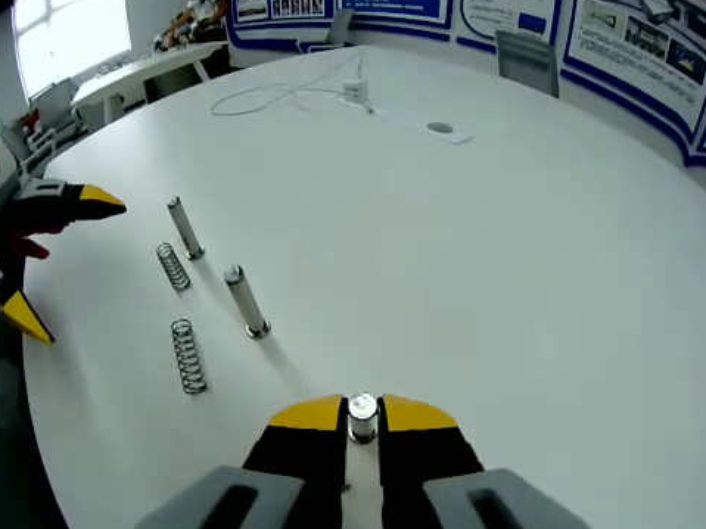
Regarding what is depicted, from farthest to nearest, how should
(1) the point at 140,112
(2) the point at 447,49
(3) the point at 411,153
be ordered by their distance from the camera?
(2) the point at 447,49 → (1) the point at 140,112 → (3) the point at 411,153

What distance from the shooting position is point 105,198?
20.2 centimetres

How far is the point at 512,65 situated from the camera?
99.0 cm

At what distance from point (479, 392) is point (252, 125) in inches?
18.08

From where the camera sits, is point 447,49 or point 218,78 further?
point 447,49

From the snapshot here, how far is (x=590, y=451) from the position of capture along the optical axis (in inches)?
5.04

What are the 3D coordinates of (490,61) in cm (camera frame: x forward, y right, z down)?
(163.0, 92.7, -138.0)

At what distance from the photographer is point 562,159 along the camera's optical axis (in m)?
0.382

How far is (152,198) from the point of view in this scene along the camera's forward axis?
12.23 inches

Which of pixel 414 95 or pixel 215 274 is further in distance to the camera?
pixel 414 95

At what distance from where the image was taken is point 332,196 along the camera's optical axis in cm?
30.0

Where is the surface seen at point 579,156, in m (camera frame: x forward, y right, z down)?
(0.398, 0.382, -0.178)

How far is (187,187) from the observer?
0.320 m

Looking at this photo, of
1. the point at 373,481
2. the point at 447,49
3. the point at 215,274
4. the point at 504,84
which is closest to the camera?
the point at 373,481

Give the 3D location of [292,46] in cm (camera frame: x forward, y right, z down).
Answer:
(279.9, -70.1, -242.1)

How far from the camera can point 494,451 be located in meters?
0.142

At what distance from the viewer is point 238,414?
161 mm

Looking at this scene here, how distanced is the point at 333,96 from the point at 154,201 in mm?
378

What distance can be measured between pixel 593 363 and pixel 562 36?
2.048 metres

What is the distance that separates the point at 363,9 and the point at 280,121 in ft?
8.127

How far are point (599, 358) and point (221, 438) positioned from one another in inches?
10.39

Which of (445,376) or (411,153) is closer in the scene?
(445,376)

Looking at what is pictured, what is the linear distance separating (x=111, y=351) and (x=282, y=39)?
3.806 metres
